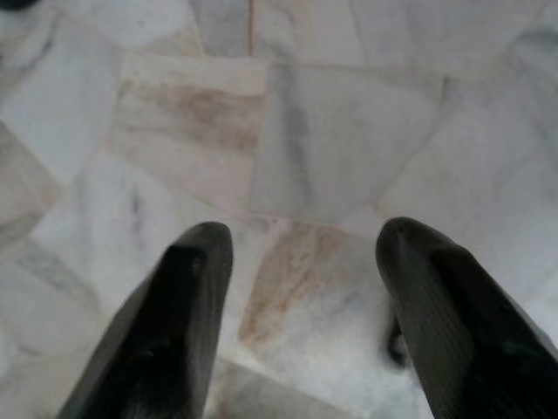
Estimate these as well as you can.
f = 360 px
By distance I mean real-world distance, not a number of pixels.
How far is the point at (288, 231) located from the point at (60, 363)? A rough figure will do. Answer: 25 inches.
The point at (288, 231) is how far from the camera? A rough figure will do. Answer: 28 inches.
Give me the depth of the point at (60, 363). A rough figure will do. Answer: 33 inches.
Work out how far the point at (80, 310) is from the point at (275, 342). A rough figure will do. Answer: 19 inches.
